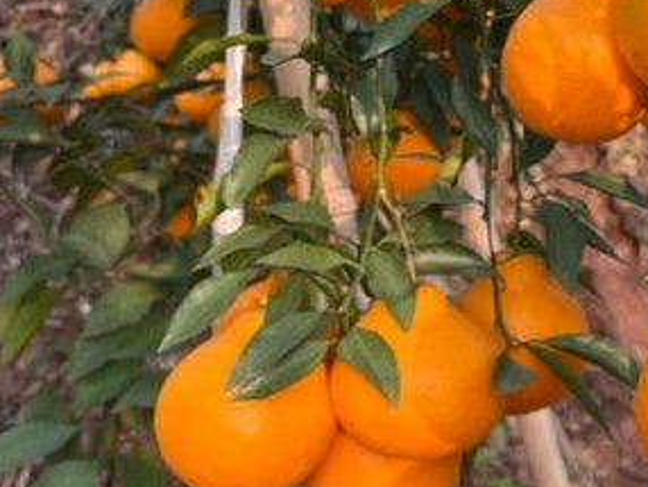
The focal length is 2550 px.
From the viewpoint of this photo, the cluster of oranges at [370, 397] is 109 cm away.
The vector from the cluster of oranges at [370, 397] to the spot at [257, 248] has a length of 8 cm.
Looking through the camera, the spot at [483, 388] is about 110 cm away.
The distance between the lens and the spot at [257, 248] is 109 cm.
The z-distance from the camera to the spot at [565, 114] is 99 cm.
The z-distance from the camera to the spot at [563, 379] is 114 cm.
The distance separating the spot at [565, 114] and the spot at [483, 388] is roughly 18 cm.
